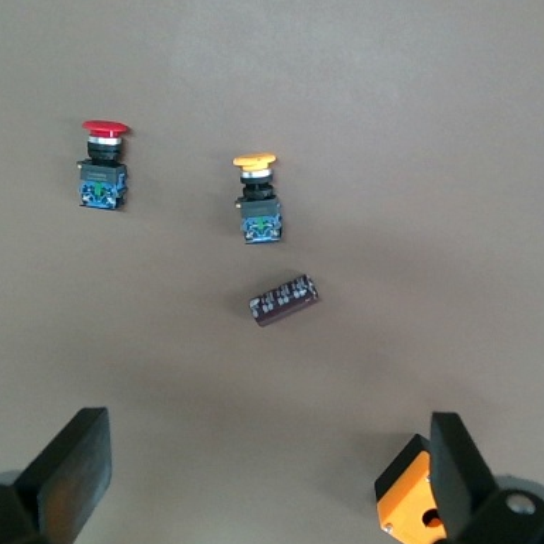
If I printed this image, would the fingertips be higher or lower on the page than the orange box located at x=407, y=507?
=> higher
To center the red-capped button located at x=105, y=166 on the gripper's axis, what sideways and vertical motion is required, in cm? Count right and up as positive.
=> [-17.3, 7.6]
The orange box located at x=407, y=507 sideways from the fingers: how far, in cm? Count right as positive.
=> 10.3
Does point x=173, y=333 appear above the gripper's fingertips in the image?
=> yes
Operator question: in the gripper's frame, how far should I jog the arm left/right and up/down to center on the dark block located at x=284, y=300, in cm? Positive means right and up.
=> [-1.1, -5.1]
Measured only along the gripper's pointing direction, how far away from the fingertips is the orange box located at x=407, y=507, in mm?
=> 315
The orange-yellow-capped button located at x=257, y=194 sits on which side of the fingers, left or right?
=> left
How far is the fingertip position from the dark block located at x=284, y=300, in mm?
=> 355
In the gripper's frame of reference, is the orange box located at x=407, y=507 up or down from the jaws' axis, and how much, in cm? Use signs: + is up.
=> -24.0
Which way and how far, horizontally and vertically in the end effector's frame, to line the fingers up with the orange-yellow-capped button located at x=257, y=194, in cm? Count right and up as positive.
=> [-3.5, 5.0]
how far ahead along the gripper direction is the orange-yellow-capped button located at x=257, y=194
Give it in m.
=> 0.342
